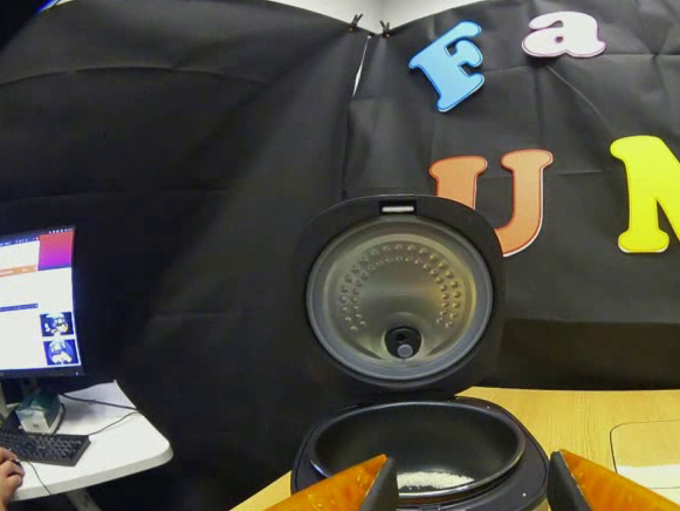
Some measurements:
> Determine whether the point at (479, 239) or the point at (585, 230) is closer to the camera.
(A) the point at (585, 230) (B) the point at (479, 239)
B
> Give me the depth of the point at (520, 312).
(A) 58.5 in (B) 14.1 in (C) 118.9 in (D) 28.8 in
D
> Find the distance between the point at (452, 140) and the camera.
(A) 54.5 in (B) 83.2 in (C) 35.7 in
C
